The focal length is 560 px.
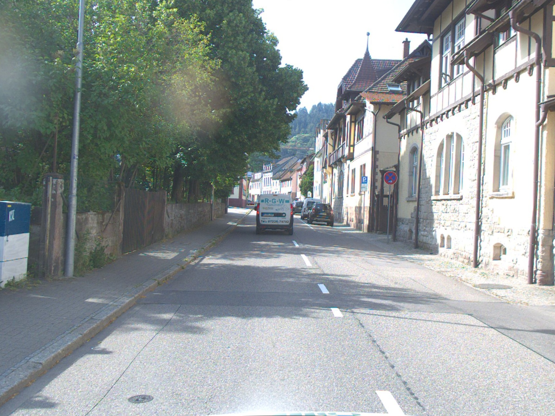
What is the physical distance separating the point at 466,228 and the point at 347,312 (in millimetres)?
9999

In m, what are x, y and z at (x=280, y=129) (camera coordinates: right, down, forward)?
(0.13, -3.82, 28.58)

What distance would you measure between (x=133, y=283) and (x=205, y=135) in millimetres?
15209

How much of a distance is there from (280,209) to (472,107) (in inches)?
440

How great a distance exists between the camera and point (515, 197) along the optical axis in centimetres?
1332

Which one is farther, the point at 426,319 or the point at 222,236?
the point at 222,236

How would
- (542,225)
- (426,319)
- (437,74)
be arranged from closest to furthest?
1. (426,319)
2. (542,225)
3. (437,74)

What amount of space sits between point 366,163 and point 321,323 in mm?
28759

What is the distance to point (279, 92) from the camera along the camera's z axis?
26.3 meters

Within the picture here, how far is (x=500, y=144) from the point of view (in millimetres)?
14567

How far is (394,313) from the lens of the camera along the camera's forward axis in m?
7.89

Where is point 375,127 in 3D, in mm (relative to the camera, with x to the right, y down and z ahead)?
(5856, -4633, 33461)

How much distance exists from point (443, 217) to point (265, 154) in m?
16.4

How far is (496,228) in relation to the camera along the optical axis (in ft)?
46.9

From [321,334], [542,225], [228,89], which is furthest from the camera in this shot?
[228,89]

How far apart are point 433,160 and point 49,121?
46.8 feet

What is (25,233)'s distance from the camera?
28.7 feet

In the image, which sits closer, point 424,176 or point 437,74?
point 437,74

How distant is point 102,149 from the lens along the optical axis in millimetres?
9951

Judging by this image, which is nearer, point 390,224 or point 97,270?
point 97,270

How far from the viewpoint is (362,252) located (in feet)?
58.0

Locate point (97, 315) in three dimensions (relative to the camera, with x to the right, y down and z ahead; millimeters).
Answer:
(-2167, 1236, 6803)

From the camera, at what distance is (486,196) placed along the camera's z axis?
1514 cm
